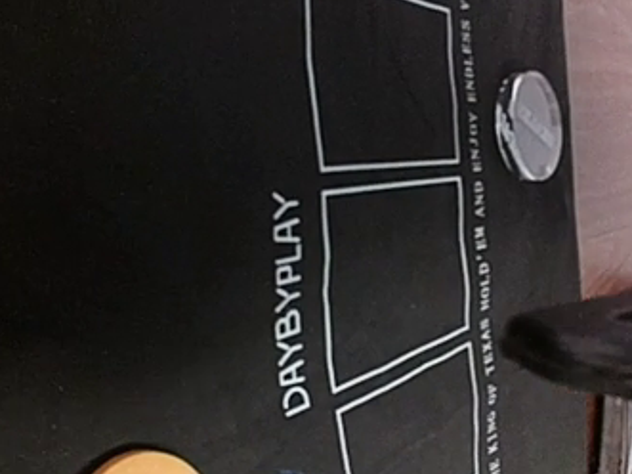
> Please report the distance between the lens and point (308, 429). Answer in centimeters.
about 21.1 centimeters
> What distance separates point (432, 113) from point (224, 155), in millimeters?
about 116 millimeters
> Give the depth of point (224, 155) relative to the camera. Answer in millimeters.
about 183 millimeters
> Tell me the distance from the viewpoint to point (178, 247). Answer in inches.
about 6.8 inches
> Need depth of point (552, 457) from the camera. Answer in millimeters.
about 356 millimeters
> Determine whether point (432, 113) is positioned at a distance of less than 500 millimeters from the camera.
yes
